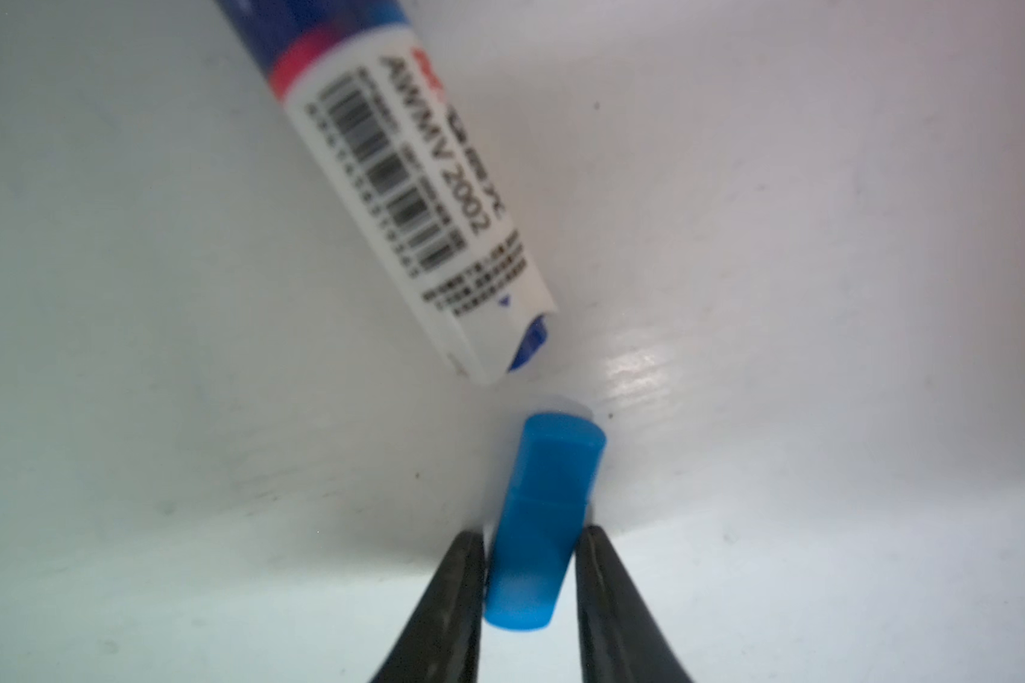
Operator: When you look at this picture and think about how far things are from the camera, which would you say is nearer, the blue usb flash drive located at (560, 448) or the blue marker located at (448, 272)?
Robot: blue marker
